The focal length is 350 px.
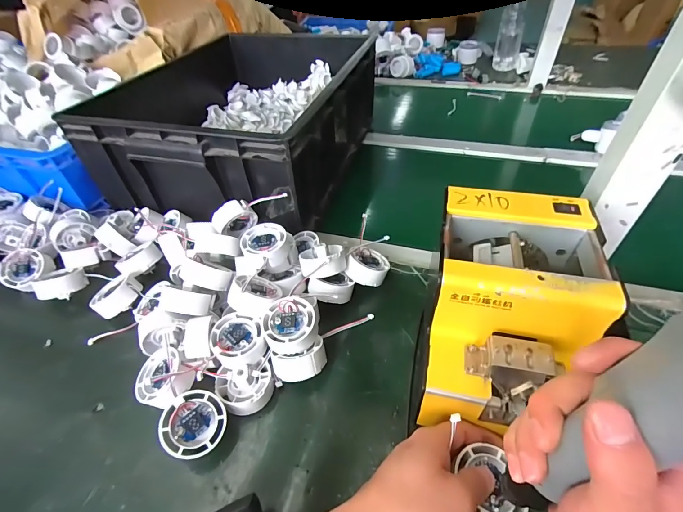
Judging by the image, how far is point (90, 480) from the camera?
0.990 ft

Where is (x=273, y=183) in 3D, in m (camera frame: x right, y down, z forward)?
(-0.095, -0.102, 0.487)

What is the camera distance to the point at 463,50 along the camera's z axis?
1035 millimetres

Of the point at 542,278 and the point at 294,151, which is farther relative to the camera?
the point at 294,151

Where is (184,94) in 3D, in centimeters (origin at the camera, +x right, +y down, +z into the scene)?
(-30.8, -31.8, 68.4)

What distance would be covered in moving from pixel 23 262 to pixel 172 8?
57.1cm

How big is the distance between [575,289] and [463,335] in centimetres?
9.1

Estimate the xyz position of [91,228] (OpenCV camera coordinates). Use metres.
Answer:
(-0.364, -0.040, 0.506)

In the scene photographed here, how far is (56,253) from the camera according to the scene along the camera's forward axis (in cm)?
48.6

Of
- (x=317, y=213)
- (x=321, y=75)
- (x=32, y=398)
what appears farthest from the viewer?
(x=321, y=75)

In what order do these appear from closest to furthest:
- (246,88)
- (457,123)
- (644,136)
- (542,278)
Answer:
1. (542,278)
2. (644,136)
3. (246,88)
4. (457,123)

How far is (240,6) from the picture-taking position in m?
0.823

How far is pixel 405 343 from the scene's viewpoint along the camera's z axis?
38.2cm

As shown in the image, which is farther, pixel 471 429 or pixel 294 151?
pixel 294 151

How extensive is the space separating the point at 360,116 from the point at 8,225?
0.609 meters

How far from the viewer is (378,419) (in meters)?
0.326

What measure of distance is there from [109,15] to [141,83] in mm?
374

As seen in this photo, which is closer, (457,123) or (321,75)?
(321,75)

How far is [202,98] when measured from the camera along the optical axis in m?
0.723

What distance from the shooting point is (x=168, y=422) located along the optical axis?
0.981 ft

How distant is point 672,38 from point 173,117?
2.362ft

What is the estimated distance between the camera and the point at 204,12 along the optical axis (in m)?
0.740

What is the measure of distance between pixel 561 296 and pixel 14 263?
62.4 cm
